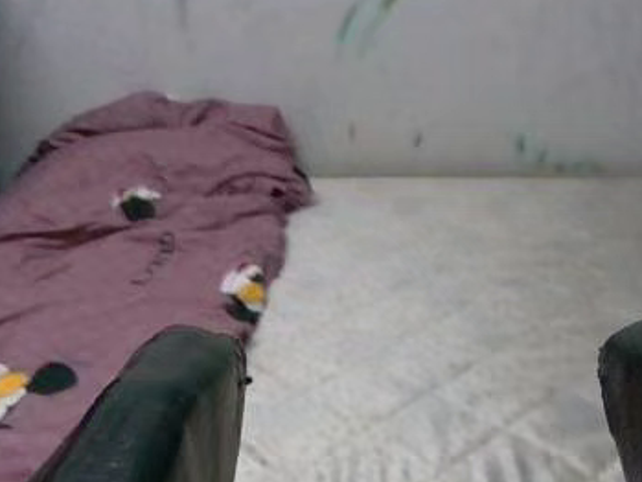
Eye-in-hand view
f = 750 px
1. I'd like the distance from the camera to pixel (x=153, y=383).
7.9 cm.
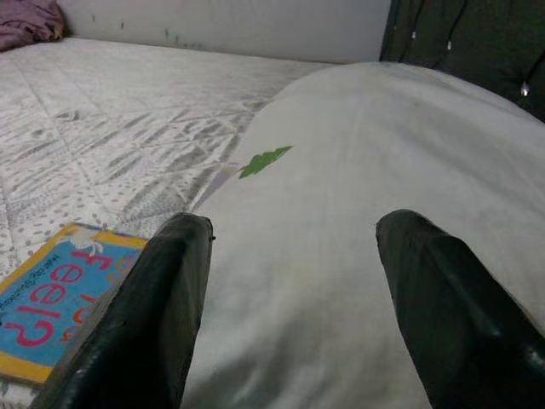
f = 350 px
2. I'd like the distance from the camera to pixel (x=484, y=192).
18.5 cm.
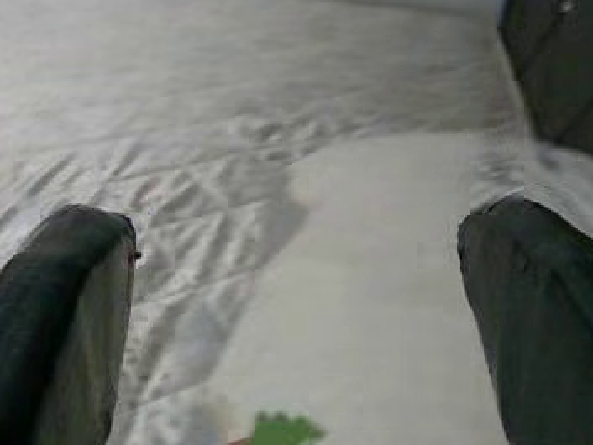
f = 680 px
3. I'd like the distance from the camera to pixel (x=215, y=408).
40.0 cm.
